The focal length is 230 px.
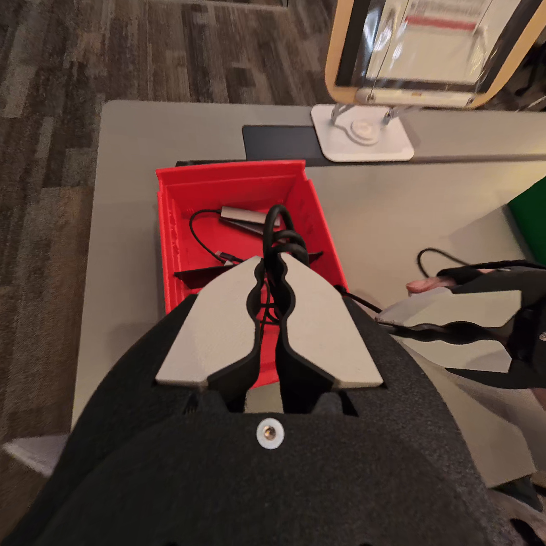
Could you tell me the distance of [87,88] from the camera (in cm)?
141.7

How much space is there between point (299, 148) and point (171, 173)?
0.989 feet

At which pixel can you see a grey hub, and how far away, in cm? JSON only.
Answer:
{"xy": [245, 216], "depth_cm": 39.2}

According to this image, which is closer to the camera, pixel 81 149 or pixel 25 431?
pixel 25 431

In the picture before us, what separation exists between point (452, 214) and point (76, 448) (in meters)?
0.636

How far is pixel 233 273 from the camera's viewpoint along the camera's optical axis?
10.8 cm

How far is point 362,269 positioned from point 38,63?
2.321m

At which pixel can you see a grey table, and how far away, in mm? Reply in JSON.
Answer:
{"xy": [132, 206], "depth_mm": 393}

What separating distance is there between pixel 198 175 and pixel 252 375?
319 mm

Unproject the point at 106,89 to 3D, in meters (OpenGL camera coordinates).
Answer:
(-1.042, 1.145, -1.431)

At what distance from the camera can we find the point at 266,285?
0.369 metres

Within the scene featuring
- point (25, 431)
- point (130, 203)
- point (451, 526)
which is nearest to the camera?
point (451, 526)

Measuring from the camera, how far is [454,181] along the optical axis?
1.729 ft

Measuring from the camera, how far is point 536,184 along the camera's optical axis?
0.471m

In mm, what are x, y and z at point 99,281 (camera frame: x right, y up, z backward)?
(-261, -12, -344)

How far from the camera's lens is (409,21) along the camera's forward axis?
314 millimetres

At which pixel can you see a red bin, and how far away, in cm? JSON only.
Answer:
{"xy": [236, 174], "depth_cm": 34.0}

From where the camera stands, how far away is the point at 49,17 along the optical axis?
1594mm

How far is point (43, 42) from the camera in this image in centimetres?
150.3

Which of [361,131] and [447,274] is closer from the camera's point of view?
[447,274]
